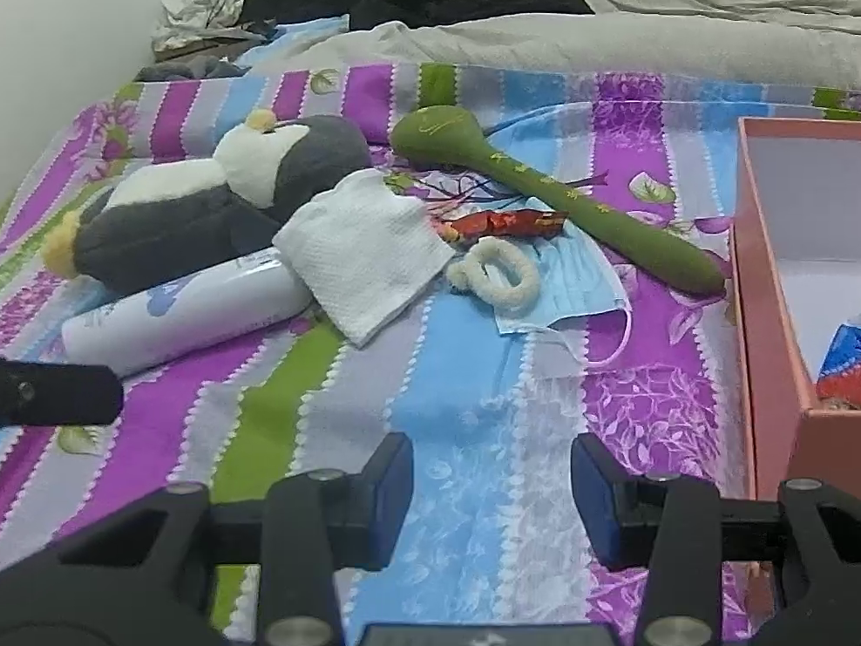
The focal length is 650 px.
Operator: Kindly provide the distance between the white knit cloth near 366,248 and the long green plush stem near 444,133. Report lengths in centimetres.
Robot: They're about 25.1 centimetres apart.
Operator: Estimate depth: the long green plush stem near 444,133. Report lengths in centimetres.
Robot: 68.0 centimetres or so.
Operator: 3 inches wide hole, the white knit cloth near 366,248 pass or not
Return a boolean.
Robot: False
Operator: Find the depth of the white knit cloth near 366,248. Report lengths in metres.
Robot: 0.476 metres or so.
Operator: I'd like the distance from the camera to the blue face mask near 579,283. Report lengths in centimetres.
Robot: Estimated at 48.0 centimetres.
